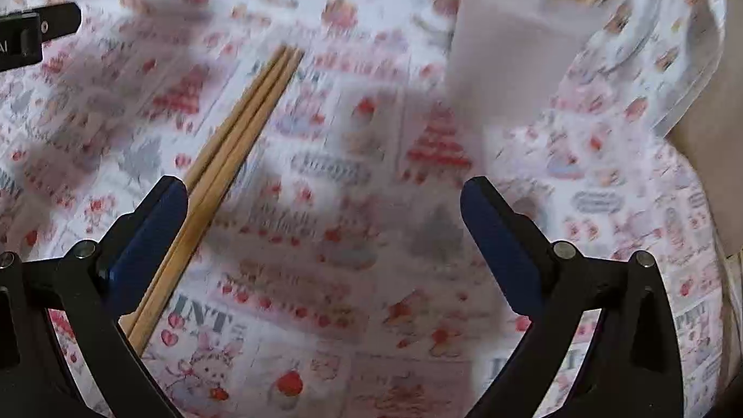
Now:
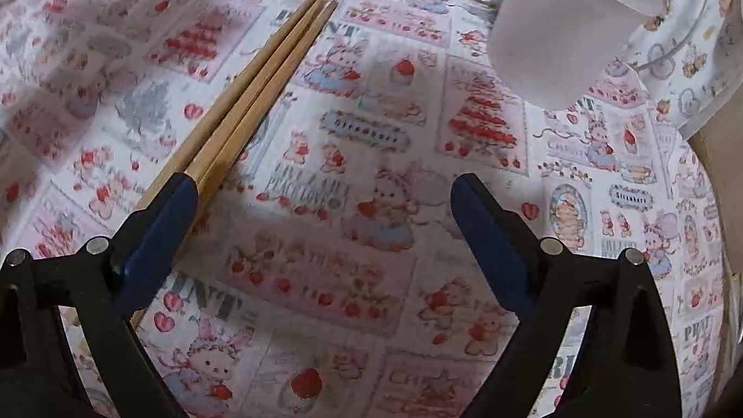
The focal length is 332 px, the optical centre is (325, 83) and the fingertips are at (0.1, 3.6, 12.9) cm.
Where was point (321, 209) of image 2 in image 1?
[294, 238]
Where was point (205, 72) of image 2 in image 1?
[190, 126]
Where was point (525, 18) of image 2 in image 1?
[474, 49]
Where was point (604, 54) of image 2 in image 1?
[554, 73]
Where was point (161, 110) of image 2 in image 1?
[156, 161]
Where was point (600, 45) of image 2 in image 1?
[546, 66]
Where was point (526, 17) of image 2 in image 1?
[475, 48]
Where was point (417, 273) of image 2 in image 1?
[379, 287]
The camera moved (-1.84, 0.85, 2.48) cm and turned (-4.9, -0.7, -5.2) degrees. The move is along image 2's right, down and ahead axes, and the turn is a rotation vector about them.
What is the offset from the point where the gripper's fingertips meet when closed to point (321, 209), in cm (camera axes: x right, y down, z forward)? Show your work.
In image 1: (294, 238)
Lens distortion: too large to triangulate
Estimated depth ≈ 13.3 cm
Right of the camera ≈ -0.1 cm
Down from the camera ≈ 5.3 cm
From the fingertips = (right, down, depth) − fingertips = (-0.1, 5.3, 13.3) − (0.1, 3.6, 12.9) = (-0.2, 1.7, 0.4) cm
If I closed now, would that point be between the fingertips? maybe
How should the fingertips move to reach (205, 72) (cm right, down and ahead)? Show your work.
In image 1: (190, 126)
Lens distortion: too large to triangulate
Estimated depth ≈ 18.0 cm
Right of the camera ≈ -6.8 cm
Down from the camera ≈ -0.6 cm
From the fingertips = (right, down, depth) − fingertips = (-6.8, -0.6, 18.0) − (0.1, 3.6, 12.9) = (-6.9, -4.2, 5.1) cm
If I closed now, would that point be between the fingertips? no
